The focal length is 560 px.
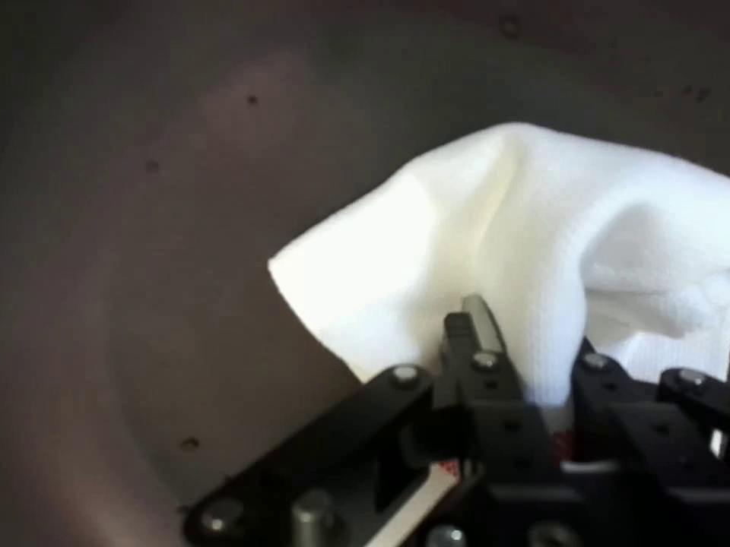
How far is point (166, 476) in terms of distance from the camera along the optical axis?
0.211 metres

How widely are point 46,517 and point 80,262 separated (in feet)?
0.306

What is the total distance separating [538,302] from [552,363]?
1.4 centimetres

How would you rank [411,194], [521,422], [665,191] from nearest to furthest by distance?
[521,422], [665,191], [411,194]

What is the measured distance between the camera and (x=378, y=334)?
15.8 centimetres

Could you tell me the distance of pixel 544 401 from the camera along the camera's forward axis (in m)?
0.120

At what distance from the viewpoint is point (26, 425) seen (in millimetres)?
194

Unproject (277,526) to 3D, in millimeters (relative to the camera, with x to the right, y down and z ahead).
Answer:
(-13, 37, 82)

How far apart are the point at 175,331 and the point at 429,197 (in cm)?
9.6

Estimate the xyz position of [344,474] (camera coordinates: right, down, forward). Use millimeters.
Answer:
(-3, 34, 93)

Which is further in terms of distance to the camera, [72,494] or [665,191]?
[72,494]

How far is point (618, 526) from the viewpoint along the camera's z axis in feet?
0.267

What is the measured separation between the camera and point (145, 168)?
0.164 meters

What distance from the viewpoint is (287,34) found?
0.143 m

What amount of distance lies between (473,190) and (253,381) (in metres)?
0.101

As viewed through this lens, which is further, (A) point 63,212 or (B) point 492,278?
(A) point 63,212

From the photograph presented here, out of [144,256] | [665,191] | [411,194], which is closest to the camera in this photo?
[665,191]

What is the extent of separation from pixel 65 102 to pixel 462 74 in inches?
4.14

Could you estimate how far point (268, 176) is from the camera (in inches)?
6.39

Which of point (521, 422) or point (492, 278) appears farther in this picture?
point (492, 278)

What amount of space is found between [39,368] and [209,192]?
0.085m

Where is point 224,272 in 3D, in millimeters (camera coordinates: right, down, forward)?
(-43, 0, 177)

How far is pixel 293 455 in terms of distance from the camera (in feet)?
0.313
